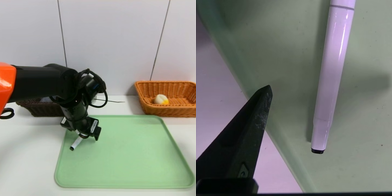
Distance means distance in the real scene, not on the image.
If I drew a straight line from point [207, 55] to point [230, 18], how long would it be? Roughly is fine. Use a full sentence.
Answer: The Euclidean distance from point [207, 55] to point [230, 18] measures 4 cm.
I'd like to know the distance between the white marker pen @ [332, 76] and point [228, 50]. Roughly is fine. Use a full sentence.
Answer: Point [228, 50] lies at a distance from the white marker pen @ [332, 76] of about 8 cm.
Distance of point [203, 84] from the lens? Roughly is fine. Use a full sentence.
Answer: Relative to the camera, point [203, 84] sits at a depth of 17 cm.
